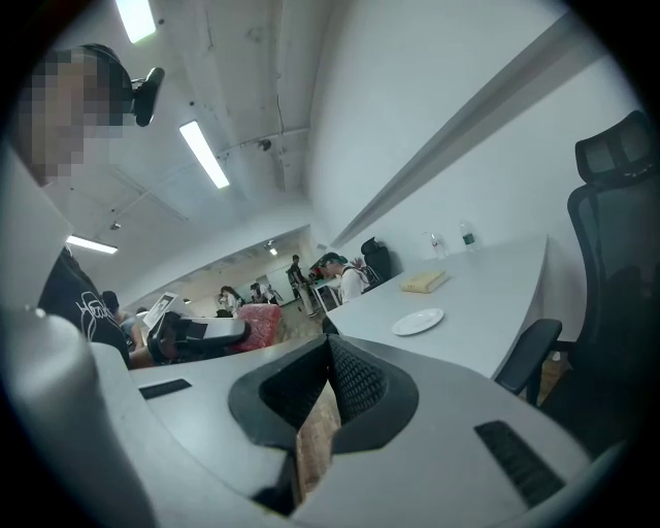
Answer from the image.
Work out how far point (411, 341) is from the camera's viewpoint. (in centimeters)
38.0 cm, roughly.
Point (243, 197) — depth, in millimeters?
Close to 3027 mm.
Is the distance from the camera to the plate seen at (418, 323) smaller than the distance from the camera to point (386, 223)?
yes
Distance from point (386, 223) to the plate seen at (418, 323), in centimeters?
Best guess: 133.5 cm.
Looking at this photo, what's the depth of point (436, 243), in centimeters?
Depth: 103.2 cm.
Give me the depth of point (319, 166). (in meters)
I'd say 2.158 m.
